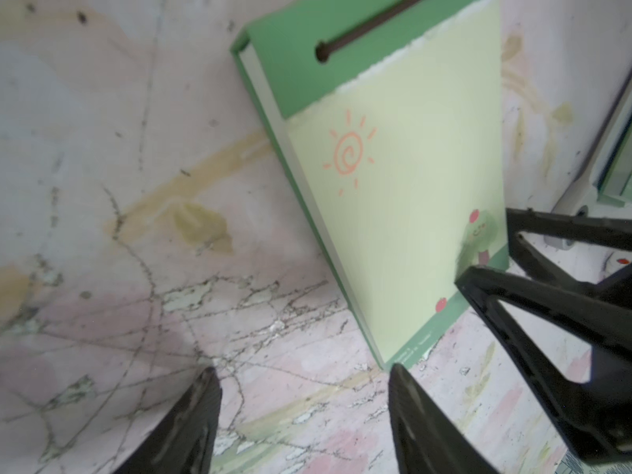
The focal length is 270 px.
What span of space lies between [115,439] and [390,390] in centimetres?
9.2

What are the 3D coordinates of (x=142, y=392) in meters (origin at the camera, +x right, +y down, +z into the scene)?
(-0.055, 0.046, 0.083)

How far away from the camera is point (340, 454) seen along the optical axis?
0.495 ft

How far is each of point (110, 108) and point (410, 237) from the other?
0.328 feet

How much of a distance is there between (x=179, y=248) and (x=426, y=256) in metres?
0.093

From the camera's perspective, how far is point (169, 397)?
88mm

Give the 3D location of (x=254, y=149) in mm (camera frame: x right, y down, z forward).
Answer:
(-19, -25, 79)

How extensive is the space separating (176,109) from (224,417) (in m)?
0.103

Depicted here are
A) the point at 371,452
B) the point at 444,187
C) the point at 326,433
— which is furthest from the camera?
the point at 371,452

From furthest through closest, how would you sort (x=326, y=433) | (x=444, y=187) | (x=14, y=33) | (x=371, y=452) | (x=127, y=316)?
(x=371, y=452) → (x=326, y=433) → (x=444, y=187) → (x=127, y=316) → (x=14, y=33)

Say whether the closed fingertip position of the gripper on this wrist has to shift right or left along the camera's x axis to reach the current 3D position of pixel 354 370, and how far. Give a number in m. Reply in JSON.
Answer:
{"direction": "right", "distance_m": 0.023}

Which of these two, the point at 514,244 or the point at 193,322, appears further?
the point at 514,244

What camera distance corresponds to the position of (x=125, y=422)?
0.083 m

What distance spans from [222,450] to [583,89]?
268mm

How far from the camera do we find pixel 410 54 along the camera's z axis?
78 mm

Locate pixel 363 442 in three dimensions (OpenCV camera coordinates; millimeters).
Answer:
(27, 113, 160)

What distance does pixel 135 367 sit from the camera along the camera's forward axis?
0.262ft

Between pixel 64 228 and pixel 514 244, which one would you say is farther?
pixel 514 244

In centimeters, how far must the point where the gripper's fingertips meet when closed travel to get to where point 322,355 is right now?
2.6

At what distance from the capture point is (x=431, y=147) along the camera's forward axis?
0.096 metres

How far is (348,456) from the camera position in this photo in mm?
156

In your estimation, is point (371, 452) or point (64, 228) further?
point (371, 452)

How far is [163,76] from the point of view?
0.062 metres

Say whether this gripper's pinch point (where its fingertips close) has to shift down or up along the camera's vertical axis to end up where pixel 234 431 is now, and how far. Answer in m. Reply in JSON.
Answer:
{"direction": "down", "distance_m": 0.025}

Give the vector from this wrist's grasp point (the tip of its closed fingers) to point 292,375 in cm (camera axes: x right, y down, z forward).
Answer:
(-0.6, 0.7, 1.9)

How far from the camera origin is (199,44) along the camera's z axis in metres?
0.064

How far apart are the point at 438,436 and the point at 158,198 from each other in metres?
0.090
